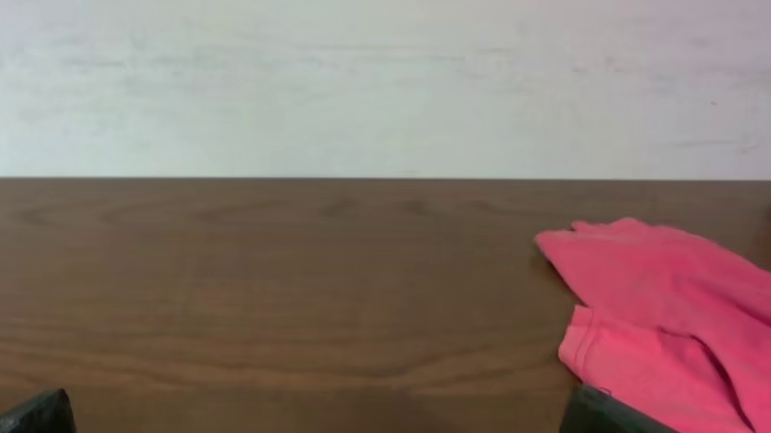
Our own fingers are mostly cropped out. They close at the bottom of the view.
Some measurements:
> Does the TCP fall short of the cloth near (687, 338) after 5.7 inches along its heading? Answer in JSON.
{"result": true}
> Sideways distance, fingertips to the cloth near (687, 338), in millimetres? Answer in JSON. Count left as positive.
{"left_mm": -254}
